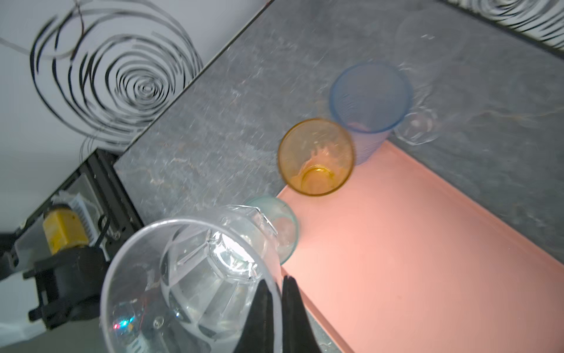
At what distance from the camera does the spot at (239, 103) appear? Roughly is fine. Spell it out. Forty-three centimetres
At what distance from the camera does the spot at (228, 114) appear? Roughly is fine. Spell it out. Forty-three centimetres
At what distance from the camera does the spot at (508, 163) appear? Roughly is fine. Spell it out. Twenty-nine centimetres
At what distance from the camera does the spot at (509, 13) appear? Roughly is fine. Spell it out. Thirty-five centimetres
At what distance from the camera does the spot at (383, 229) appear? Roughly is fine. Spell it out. Thirty-one centimetres
